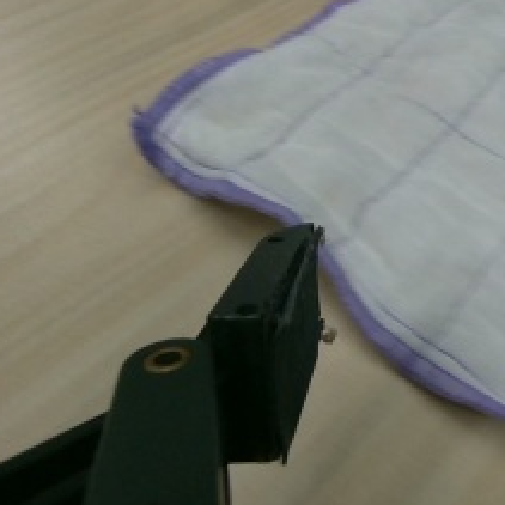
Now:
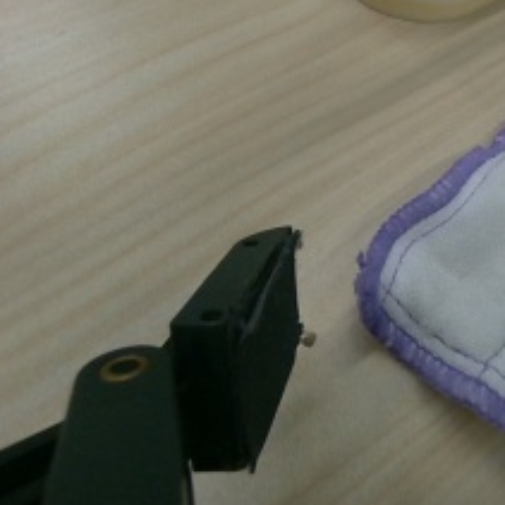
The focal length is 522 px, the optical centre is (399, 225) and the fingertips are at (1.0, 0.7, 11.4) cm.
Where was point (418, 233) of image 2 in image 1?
[191, 101]
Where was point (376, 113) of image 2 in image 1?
[178, 38]
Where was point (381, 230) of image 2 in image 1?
[161, 97]
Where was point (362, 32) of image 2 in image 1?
out of view
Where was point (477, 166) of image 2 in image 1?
[242, 56]
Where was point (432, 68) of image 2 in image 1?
[231, 9]
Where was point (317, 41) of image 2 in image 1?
out of view
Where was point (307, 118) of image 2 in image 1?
[123, 46]
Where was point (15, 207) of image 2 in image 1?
out of view
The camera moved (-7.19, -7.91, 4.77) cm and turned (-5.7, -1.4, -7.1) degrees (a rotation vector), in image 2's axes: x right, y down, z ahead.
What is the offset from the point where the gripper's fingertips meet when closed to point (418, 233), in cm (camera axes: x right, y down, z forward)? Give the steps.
Same point in image 1: (191, 101)
Lens distortion: small
Corrected for the turn = (191, 101) rotated by (5.7, 1.4, 7.1) degrees = (220, 21)
Parallax in y = 21 - 233 = -212 px
Pixels from centre = 21 - 225 = -204 px
Depth = (focal length * move down - pixels from centre * move ahead) / parallax = (522 * (-7.91) - (-204) * 4.77) / (-212) = (-4129.02 - (-973.08)) / (-212) = -3155.94 / (-212) = 14.9 cm
Right of the camera = (x - centre x) * depth / focal length = (418 - 399) * 14.9 / 522 = 0.5 cm
Down from the camera = (y - centre y) * depth / focal length = (233 - 225) * 14.9 / 522 = 0.2 cm
Offset = (right, down, depth) - fingertips = (0.5, 0.2, 14.9) - (1.0, 0.7, 11.4) = (-0.5, -0.5, 3.5) cm
Between the fingers? no
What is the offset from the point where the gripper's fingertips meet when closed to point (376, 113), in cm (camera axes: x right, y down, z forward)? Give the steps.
Same point in image 1: (178, 38)
Lens distortion: small
Corrected for the turn = (178, 38) rotated by (5.7, 1.4, 7.1) degrees = (212, -47)
Parallax in x = 212 - 376 = -164 px
Pixels from centre = 212 - 399 = -187 px
Depth = (focal length * move right - pixels from centre * move ahead) / parallax = (522 * (-7.19) - (-187) * 4.77) / (-164) = (-3753.18 - (-891.99)) / (-164) = -2861.19 / (-164) = 17.4 cm
Right of the camera = (x - centre x) * depth / focal length = (376 - 399) * 17.4 / 522 = -0.8 cm
Down from the camera = (y - centre y) * depth / focal length = (113 - 225) * 17.4 / 522 = -3.7 cm
Offset = (right, down, depth) - fingertips = (-0.8, -3.7, 17.4) - (1.0, 0.7, 11.4) = (-1.8, -4.4, 6.0) cm
Between the fingers? no
